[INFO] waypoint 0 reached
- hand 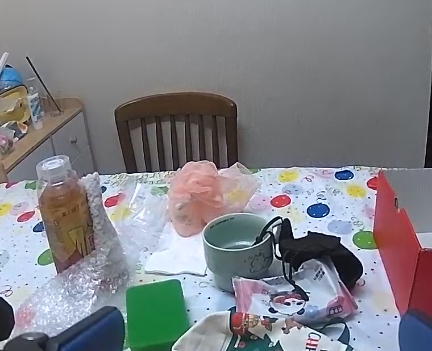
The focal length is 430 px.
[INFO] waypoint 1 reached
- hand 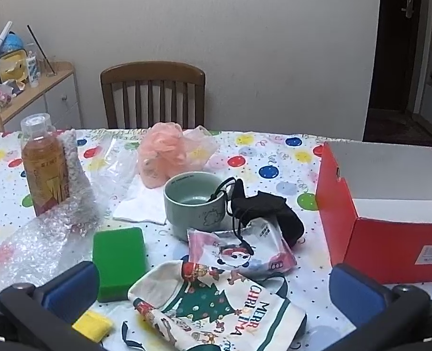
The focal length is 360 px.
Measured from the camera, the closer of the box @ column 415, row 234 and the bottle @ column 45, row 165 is the box.
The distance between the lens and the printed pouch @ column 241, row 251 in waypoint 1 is 43.2 centimeters.
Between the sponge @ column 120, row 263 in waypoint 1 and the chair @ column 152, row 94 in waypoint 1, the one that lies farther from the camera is the chair.
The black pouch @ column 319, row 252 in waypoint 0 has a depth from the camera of 46.5 centimeters.
